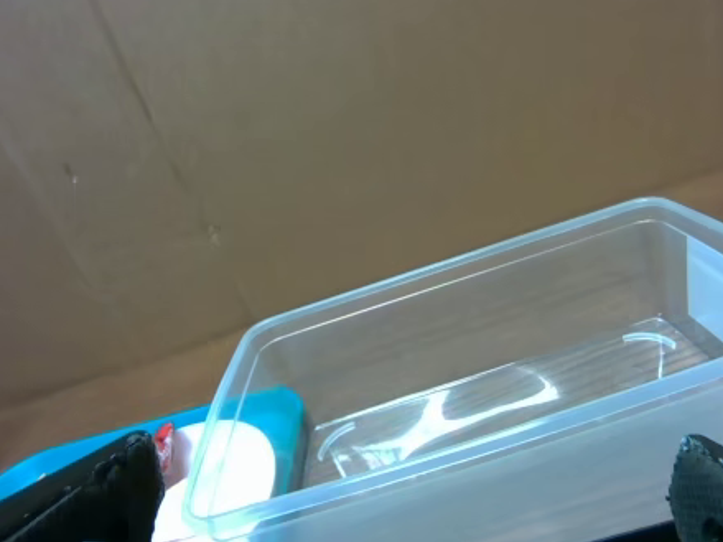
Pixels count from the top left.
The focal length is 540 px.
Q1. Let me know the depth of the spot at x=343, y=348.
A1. Roughly 408 millimeters from the viewpoint.

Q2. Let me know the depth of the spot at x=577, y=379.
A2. Roughly 374 millimeters from the viewpoint.

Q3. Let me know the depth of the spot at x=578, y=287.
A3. Roughly 394 millimeters from the viewpoint.

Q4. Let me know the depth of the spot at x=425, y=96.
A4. Roughly 571 millimeters from the viewpoint.

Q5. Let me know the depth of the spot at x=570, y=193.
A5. Roughly 618 millimeters from the viewpoint.

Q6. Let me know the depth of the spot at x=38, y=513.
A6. Roughly 70 millimeters from the viewpoint.

